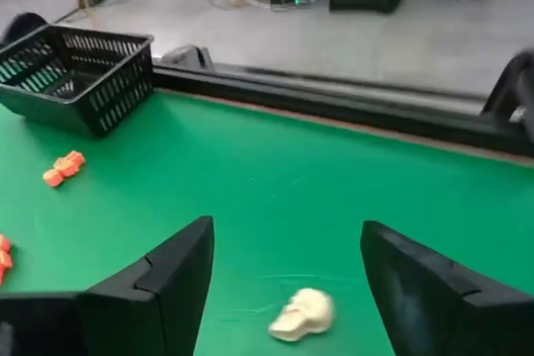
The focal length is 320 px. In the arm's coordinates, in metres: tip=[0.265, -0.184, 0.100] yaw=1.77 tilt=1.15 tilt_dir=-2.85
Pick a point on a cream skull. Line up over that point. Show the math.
Cream skull: pixel (303, 315)
Where the gripper would land: (306, 318)
Error right in the picture: about -0.002 m
Error up in the picture: about 0.001 m
Picture right, in the arm's axes = (cos(yaw), sin(yaw)) = (cos(1.77), sin(1.77)) = (-0.198, 0.980)
Picture up, in the arm's axes = (-sin(yaw), cos(yaw)) = (-0.980, -0.198)
Move = error right * picture right + error up * picture up = -0.002 * (-0.198, 0.980) + 0.001 * (-0.980, -0.198) = (-0.001, -0.002) m
Target = tip + move = (0.265, -0.184) + (-0.001, -0.002) = (0.264, -0.186) m
Distance to move = sqrt((-0.001)^2 + (-0.002)^2) = 0.002 m
Lined up before moving (within 0.02 m)? 0.002 < 0.02, so yes
